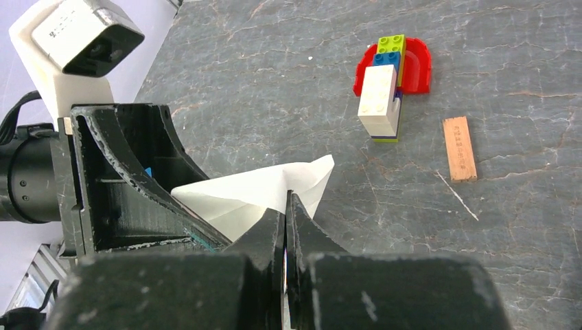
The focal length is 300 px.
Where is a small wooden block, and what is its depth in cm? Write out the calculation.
Position in the image: (459, 147)
Edges: (455, 117), (464, 180)
Apparent size = √((464 − 455)² + (180 − 117)²) = 64 px
Actual size ≈ 7.4 cm
Depth = focal length × actual size ÷ apparent size = 300 × 7.4 ÷ 64 = 34.7 cm
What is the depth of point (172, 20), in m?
0.769
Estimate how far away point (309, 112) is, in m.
0.461
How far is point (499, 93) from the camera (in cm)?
34.0
